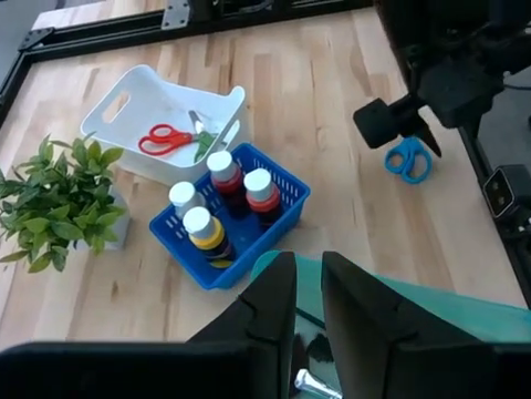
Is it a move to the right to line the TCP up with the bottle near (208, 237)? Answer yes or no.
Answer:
No
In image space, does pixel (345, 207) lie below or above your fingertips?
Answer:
Above
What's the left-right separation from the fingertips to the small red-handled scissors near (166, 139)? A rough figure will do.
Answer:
7 inches to the left
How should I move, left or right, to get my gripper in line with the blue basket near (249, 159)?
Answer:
Left
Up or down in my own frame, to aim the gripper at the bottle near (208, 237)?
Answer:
Down
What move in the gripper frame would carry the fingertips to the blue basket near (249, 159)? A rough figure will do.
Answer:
2 inches to the left / 2 inches down / 13 inches forward
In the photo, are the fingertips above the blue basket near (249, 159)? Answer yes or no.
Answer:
No
